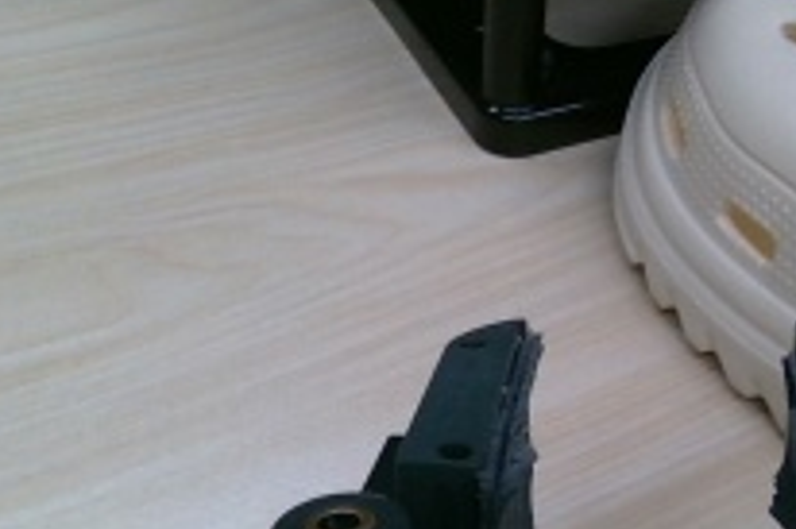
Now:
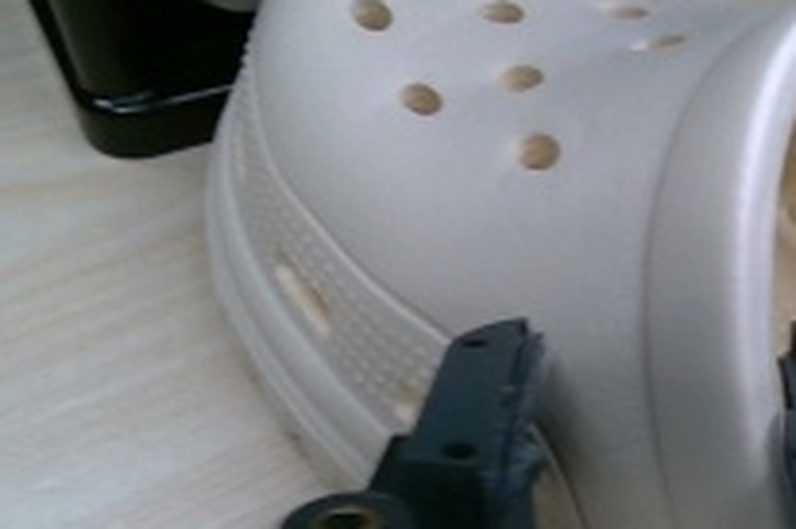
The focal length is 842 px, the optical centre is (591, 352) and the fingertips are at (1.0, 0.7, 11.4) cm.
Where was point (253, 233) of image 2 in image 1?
[690, 193]
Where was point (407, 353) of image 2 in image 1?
out of view
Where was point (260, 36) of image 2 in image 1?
[703, 51]
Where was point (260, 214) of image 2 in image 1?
[710, 176]
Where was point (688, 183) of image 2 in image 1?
out of view
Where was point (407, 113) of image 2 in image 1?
out of view
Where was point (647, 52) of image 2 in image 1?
out of view
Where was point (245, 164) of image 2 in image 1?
[680, 144]
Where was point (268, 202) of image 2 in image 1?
[720, 167]
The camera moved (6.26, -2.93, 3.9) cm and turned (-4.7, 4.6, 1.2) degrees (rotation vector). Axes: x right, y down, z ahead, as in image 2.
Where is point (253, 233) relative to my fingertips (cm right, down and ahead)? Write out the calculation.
Same point in image 1: (690, 193)
Lens distortion: small
With the camera's turn undone = (690, 193) rotated by (4.7, -4.6, -1.2) degrees = (619, 120)
Shift in x = 619 - 253 = 366 px
Pixels from centre = 619 - 591 = 28 px
Depth = (focal length · move right - pixels from centre · move ahead) / shift = (842 · 6.26 - 28 · 3.9) / 366 = (5270.92 - 109.2) / 366 = 5161.72 / 366 = 14.1 cm
Right of the camera = (x - centre x) · depth / focal length = (253 - 591) · 14.1 / 842 = -5.7 cm
Down from the camera = (y - centre y) · depth / focal length = (233 - 352) · 14.1 / 842 = -2.0 cm
From the fingertips = (right, down, depth) - fingertips = (-5.7, -2.0, 14.1) - (1.0, 0.7, 11.4) = (-6.7, -2.7, 2.7) cm
If I closed now, would that point be between the fingertips? no
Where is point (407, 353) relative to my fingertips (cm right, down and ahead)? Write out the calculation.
Same point in image 1: out of view, so can't triangulate
Estimated depth ≈ 10.8 cm
Right of the camera = (x - centre x) · depth / focal length = (407 - 591) · 10.8 / 842 = -2.4 cm
Down from the camera = (y - centre y) · depth / focal length = (353 - 352) · 10.8 / 842 = 0.0 cm
From the fingertips = (right, down, depth) - fingertips = (-2.4, 0.0, 10.8) - (1.0, 0.7, 11.4) = (-3.4, -0.7, -0.6) cm
If I closed now, would that point be between the fingertips? maybe
